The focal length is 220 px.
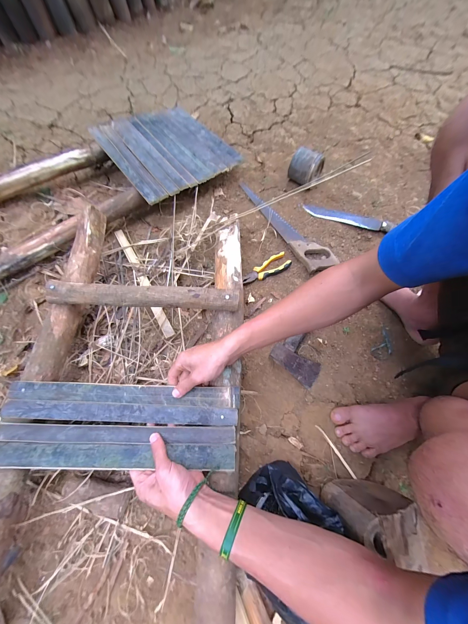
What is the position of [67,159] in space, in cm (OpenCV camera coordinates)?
(-51.9, -47.5, 67.5)

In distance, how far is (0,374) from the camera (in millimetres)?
480

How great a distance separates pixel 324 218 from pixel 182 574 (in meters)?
0.915

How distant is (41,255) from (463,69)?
211.7 centimetres

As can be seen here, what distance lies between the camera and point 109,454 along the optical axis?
352mm

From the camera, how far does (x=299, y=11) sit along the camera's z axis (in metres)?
1.383

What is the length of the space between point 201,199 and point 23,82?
124.1 cm

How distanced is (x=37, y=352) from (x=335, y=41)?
206.5cm

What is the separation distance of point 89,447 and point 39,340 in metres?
0.235

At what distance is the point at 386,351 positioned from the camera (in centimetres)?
54.0

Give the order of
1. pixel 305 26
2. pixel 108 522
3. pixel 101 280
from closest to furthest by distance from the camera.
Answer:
pixel 108 522 → pixel 101 280 → pixel 305 26

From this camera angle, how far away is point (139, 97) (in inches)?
40.88

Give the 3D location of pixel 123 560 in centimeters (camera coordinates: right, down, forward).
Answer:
(-19.9, 44.9, 39.0)

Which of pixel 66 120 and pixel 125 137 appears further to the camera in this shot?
pixel 66 120

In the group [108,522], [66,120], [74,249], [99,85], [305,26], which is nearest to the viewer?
[108,522]

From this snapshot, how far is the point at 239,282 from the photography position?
19.35 inches

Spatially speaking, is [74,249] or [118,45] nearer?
[74,249]

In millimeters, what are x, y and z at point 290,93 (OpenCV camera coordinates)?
(265, -1028, 1020)

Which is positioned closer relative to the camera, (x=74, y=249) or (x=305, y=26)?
(x=74, y=249)

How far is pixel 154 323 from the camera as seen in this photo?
1.824ft

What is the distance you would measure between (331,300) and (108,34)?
1.885 meters

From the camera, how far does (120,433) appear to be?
364mm

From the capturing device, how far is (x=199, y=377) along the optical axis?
356 mm
